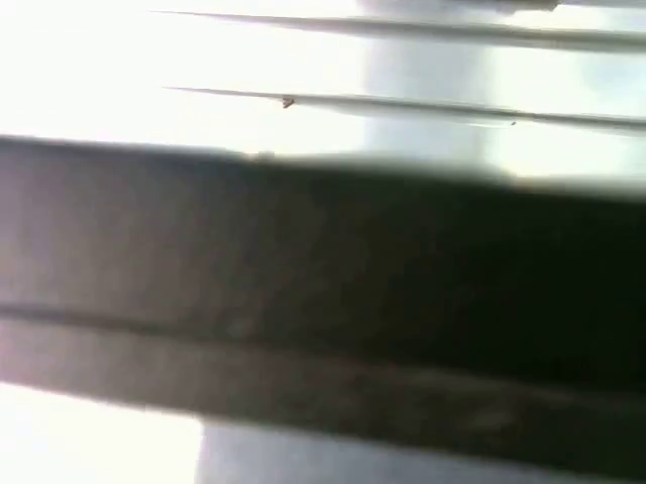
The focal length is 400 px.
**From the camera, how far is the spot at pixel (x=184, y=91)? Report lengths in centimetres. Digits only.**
21.1

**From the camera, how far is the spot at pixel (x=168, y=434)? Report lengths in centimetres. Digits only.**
16.9

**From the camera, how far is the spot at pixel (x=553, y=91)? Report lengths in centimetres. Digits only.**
19.3

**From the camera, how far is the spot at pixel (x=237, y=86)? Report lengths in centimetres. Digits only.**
20.8

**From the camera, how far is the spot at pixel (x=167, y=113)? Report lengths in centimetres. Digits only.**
21.2

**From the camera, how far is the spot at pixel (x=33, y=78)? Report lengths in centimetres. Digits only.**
21.8

